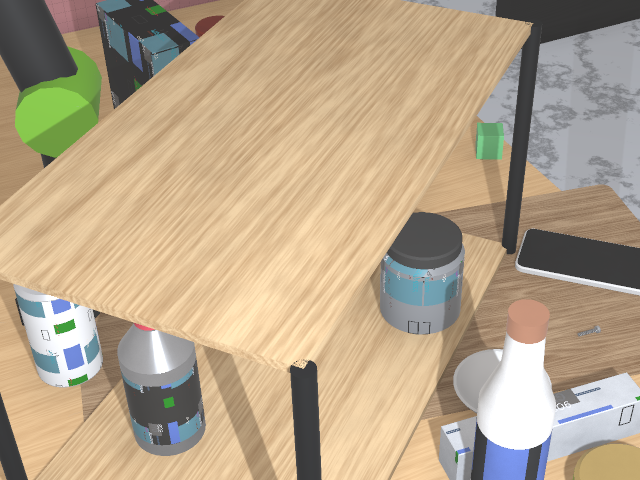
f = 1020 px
Weighing pixel <613, 57> against the bottle @ <516, 402> for camera distance, the nearer is the bottle @ <516, 402>.
The block @ <489, 141> has a depth from the camera of 130.1 cm.
Straight-line distance, the block @ <489, 141> to the can @ <60, 338>: 60.8 cm.
The distance between the lens and the can @ <60, 338> is 97.3 cm.
Looking at pixel <231, 401> and pixel <8, 122>, the one further back is pixel <8, 122>.
Relative to the camera, the jar @ <423, 275> sits at a depth of 99.7 cm.
The estimated depth of pixel <600, 316> from the camera is 107.8 cm.
The distance of pixel <231, 401> from the jar @ <423, 275> is about 22.3 cm.
